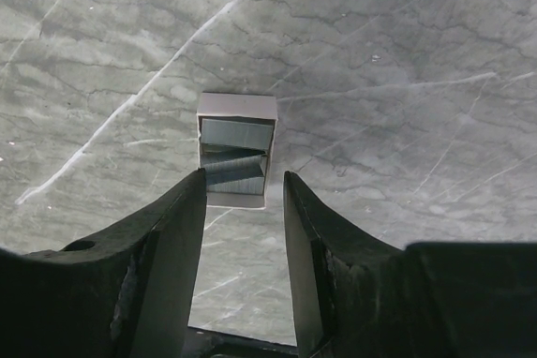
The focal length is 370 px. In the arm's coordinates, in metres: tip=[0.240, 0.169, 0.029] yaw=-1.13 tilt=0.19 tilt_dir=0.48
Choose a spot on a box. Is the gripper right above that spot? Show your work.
Box: pixel (235, 124)
Where the gripper would land: (243, 172)
Offset right in the picture ≈ -0.002 m
Offset up in the picture ≈ 0.025 m
Picture right, in the arm's axes = (cos(yaw), sin(yaw)) = (cos(-1.13), sin(-1.13)) = (0.427, -0.904)
Picture up, in the arm's axes = (-sin(yaw), cos(yaw)) = (0.904, 0.427)
Move = offset right · picture right + offset up · picture up = -0.002 · (0.427, -0.904) + 0.025 · (0.904, 0.427) = (0.022, 0.012) m
New position = tip + move = (0.240, 0.169) + (0.022, 0.012) = (0.262, 0.181) m
Distance to move = √(0.022² + 0.012²) = 0.025 m
Lined up (within 0.02 m)? 0.025 ≥ 0.02, so no
